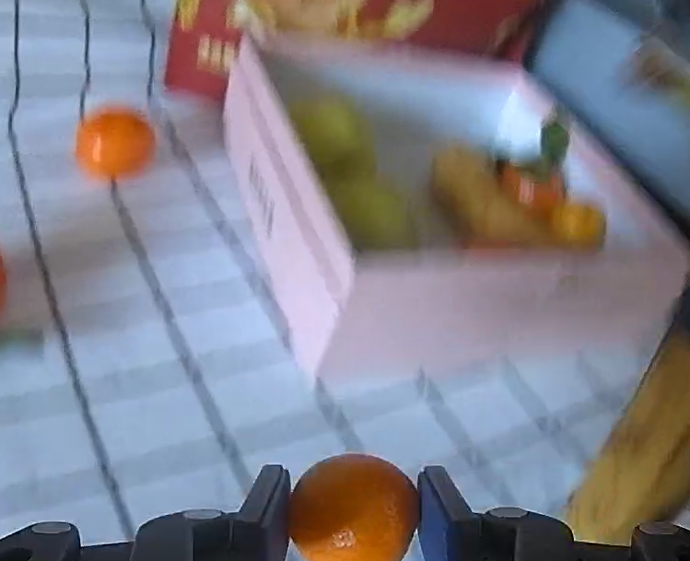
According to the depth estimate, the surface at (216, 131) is 41.7 cm from the camera.
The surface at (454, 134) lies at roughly 46.0 cm from the camera.
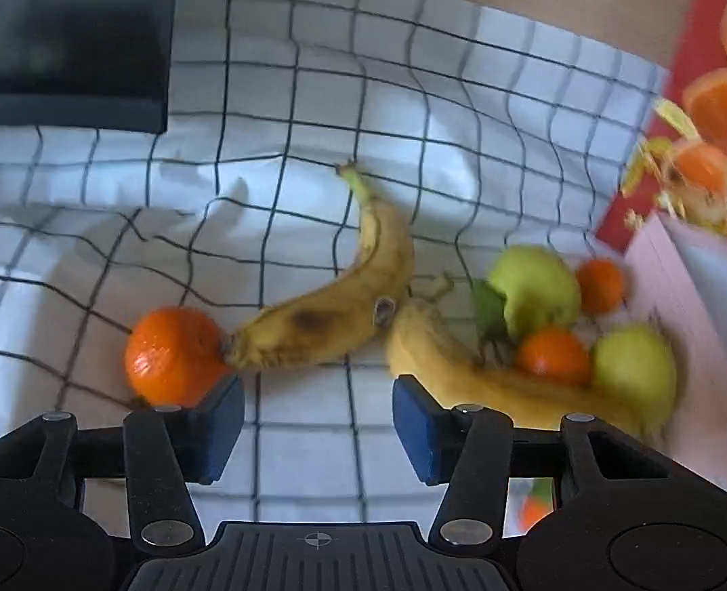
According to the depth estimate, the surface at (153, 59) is 21.3 cm from the camera.
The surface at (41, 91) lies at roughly 21.2 cm from the camera.
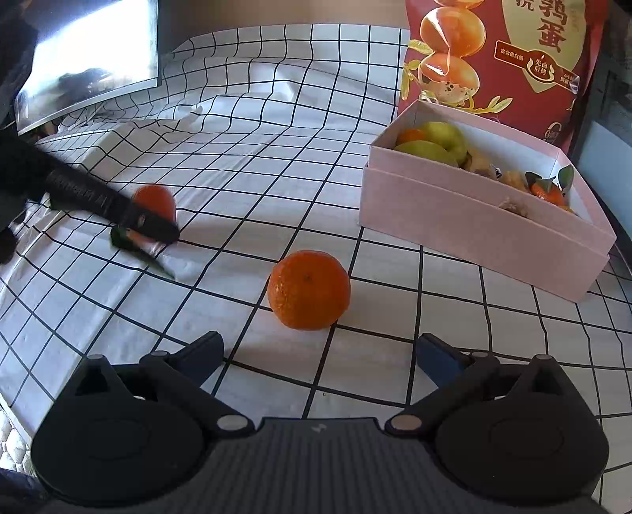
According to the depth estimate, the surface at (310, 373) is 14.2 cm from the camera.
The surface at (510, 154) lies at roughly 28.4 cm from the camera.
